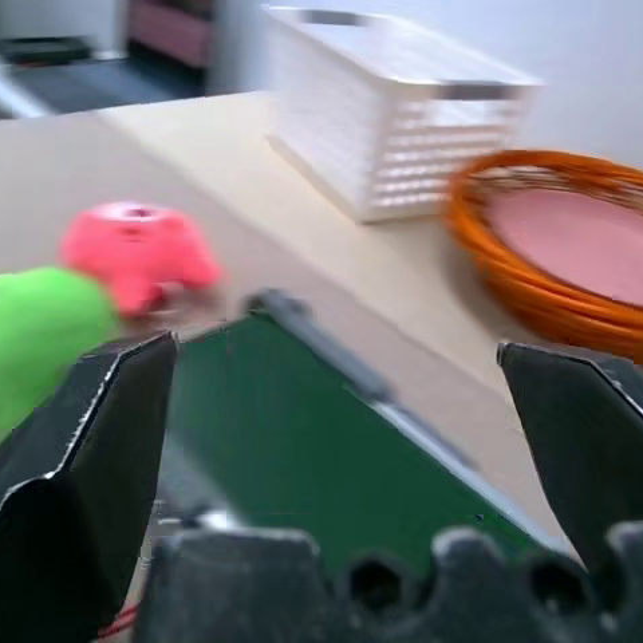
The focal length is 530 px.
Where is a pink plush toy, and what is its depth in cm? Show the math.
Location: (141, 248)
Edges: (116, 204), (158, 307)
Size in pixels = sqrt((158 - 116)^2 + (307 - 204)^2) = 111 px
Physical size: about 7.3 cm
Depth = focal length * physical size / size in pixels = 530 * 7.3 / 111 = 34.9 cm
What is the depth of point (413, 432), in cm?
24.0
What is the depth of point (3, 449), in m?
0.06
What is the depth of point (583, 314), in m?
0.31
